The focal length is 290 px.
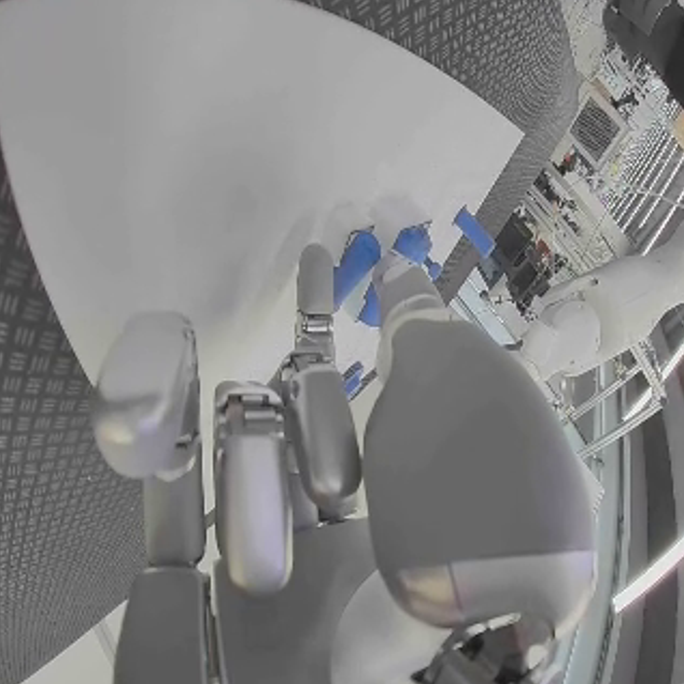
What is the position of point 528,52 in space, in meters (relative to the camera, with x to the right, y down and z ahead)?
(0.133, -0.173, 0.144)

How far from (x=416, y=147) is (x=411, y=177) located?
0.73 inches

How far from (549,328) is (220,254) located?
1.411ft

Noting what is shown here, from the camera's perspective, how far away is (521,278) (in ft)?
5.364

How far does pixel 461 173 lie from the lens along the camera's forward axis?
202 mm

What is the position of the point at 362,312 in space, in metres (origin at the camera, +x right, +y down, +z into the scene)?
(0.013, -0.015, 0.191)

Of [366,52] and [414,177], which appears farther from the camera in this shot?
[414,177]

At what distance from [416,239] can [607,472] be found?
2773mm

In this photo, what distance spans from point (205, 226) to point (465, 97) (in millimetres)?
153

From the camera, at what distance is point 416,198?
7.01 inches

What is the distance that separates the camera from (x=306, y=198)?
11.2 cm

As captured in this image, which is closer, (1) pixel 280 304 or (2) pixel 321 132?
(2) pixel 321 132

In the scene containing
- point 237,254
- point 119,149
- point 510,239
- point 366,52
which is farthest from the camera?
point 510,239

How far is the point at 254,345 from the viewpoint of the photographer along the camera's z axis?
0.156 metres

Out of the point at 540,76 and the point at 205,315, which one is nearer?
the point at 205,315

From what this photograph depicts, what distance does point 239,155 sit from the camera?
0.260 feet

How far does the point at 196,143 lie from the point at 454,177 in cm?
19.2

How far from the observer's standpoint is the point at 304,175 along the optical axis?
0.103 metres

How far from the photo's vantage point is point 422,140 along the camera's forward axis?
140mm

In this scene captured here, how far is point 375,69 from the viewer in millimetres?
89

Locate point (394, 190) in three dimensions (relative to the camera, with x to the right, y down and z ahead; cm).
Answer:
(2.9, -6.9, 15.4)

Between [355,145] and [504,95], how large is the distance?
159 millimetres

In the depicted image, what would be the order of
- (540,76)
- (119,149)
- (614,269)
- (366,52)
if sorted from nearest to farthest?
(119,149), (366,52), (540,76), (614,269)
